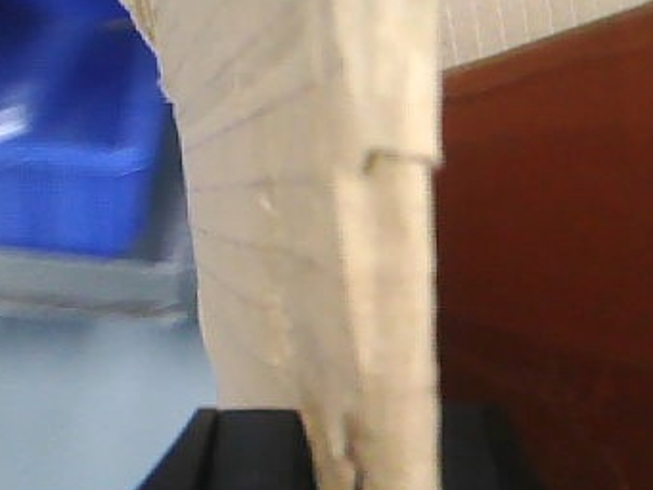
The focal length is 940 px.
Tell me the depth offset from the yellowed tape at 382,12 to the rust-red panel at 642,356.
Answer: 80 mm
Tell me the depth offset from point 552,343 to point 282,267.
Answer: -84 mm
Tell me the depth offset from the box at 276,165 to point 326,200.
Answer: -20 mm
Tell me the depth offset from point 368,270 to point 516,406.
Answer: 130 mm
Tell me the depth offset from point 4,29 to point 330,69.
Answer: -925 mm
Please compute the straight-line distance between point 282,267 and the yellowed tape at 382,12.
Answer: 38 mm
